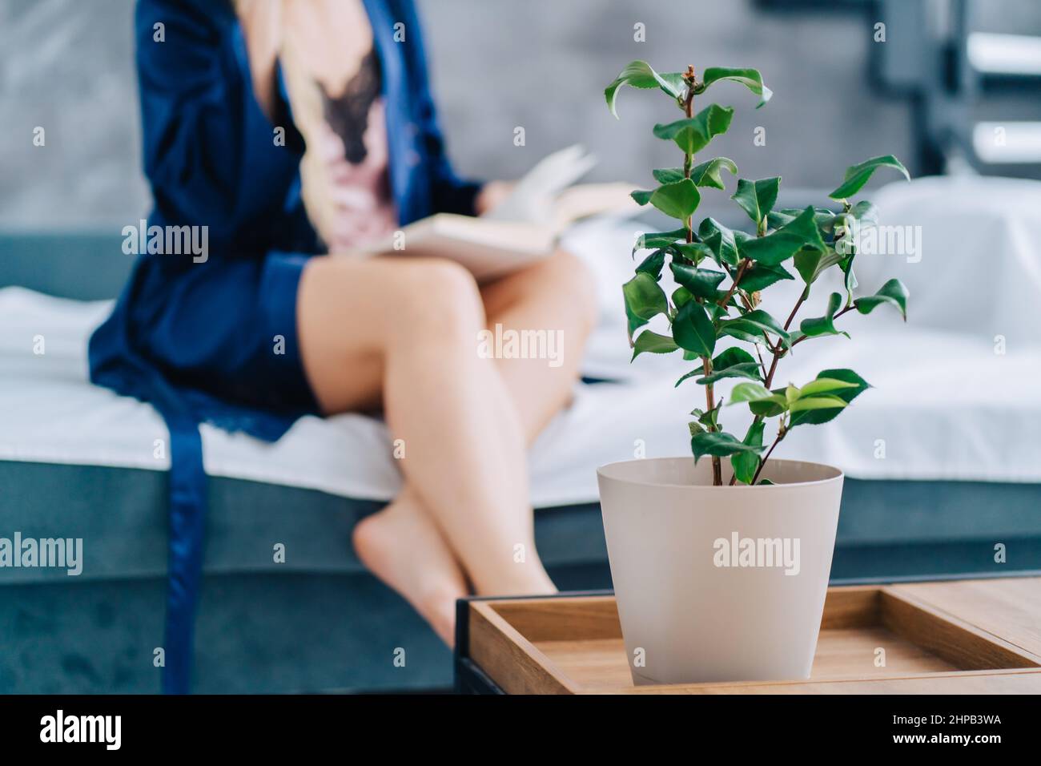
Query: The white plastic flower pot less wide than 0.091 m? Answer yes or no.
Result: No.
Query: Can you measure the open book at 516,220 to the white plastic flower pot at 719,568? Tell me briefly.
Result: Around 0.935 m, point to point.
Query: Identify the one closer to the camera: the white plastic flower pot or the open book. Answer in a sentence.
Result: It's the white plastic flower pot.
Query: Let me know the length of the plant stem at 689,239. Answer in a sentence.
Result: That's around 0.264 m.
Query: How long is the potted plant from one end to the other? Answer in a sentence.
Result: It's about 0.368 m long.
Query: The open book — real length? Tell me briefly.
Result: Around 0.300 m, longest side.
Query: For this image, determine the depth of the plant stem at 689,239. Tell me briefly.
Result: Roughly 0.992 m.
